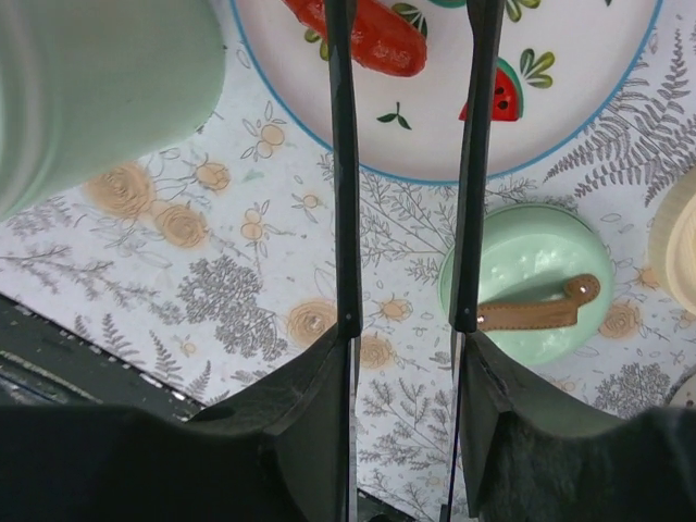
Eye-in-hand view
Starting from the middle of the photo, should the arm slide right or left to touch the fruit-printed plate near (x=571, y=44)?
right
Imagine arms parked at each side of the frame. Which arm, left or right, would need to stretch more to reach the fruit-printed plate near (x=571, y=44)?
left
